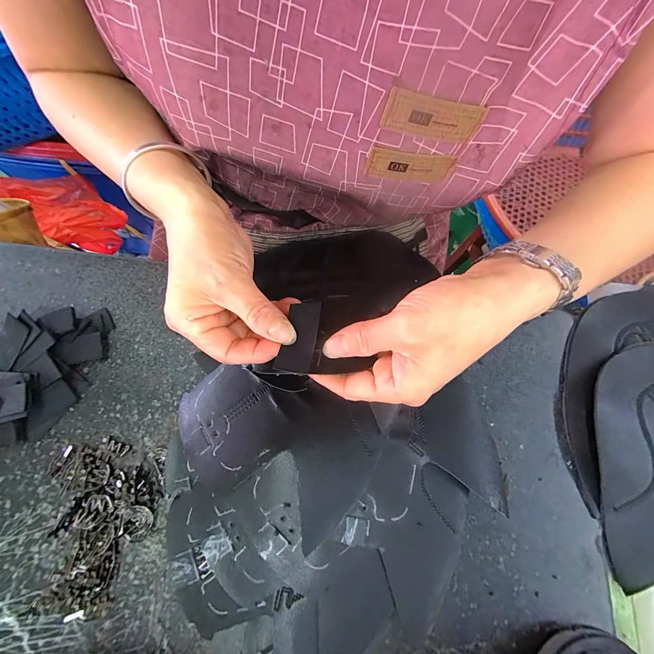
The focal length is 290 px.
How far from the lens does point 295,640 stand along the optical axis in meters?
0.182

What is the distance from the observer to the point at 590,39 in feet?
0.457

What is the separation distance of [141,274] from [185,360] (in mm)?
91

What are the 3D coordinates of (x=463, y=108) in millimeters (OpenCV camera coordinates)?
(76, -122, 164)

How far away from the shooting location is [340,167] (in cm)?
19.3

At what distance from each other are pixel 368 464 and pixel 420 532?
0.055 metres

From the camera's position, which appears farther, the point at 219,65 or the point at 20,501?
the point at 20,501

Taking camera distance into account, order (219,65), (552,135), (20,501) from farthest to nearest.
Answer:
(20,501), (552,135), (219,65)

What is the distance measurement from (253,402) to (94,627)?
0.550ft

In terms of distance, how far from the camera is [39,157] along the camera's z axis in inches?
26.16

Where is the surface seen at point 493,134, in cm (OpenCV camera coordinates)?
(10.4, -12.0, 18.4)

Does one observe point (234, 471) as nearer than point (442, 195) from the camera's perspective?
Yes

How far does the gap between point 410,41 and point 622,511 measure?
315 millimetres

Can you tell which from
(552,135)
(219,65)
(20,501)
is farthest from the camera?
(20,501)

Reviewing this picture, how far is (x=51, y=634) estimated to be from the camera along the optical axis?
0.186 meters

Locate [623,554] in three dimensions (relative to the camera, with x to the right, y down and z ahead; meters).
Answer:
(0.206, 0.158, 0.204)

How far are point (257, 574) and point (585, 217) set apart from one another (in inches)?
12.26

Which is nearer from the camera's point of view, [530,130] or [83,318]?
[530,130]

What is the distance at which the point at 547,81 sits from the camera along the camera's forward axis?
15.8 centimetres

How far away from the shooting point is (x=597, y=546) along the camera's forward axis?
20.6 centimetres

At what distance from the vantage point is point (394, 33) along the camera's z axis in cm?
14.0

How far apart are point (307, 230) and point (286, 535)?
24.9cm

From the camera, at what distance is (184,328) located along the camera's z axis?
17.5 cm
